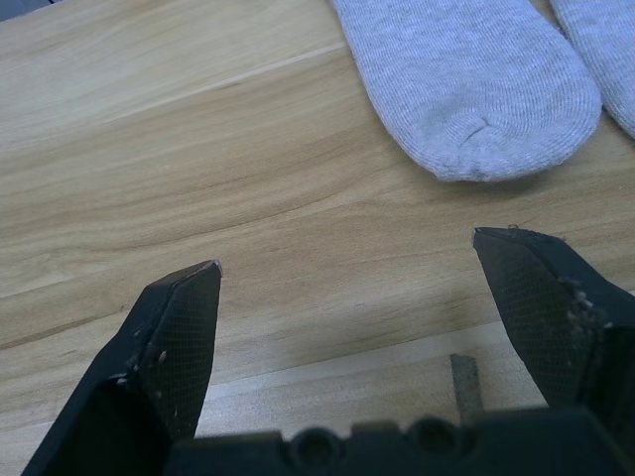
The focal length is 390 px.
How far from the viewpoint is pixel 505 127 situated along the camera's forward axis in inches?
6.29

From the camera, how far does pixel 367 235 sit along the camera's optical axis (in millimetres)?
168

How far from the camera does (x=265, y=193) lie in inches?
7.51

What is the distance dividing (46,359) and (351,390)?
5.72 inches

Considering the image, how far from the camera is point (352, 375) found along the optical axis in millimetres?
150

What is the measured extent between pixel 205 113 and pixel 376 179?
112mm

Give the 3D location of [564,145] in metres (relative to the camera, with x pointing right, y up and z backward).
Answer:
(0.092, 0.036, -0.146)

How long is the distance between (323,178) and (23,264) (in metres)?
0.170

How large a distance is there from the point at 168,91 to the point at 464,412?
23.2cm

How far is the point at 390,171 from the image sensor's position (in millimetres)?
176

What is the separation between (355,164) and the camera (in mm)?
183

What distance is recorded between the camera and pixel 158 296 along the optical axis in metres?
0.076

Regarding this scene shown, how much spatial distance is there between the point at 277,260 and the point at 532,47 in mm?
152

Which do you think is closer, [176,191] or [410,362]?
[410,362]

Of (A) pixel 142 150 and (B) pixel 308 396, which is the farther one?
(A) pixel 142 150

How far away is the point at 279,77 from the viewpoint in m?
0.220

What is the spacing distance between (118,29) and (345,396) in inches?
11.26

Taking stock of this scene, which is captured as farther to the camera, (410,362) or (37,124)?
(37,124)

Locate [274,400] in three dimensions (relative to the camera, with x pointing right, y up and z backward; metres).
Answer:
(-0.018, -0.063, -0.152)

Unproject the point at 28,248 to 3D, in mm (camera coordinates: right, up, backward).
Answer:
(-162, -5, -212)

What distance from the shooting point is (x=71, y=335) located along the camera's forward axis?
7.25 inches
